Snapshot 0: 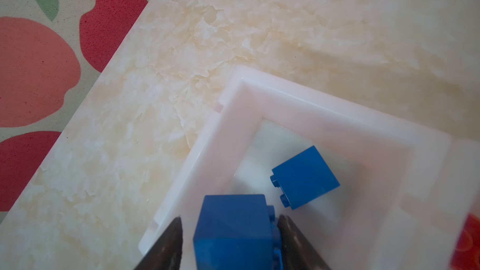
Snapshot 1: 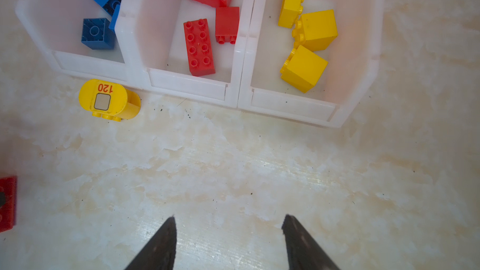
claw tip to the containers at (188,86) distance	0.152 metres.
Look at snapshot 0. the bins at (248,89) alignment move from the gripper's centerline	Right by 0.016 metres, up by 0.049 metres.
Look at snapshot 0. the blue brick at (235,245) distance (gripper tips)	0.018 metres.
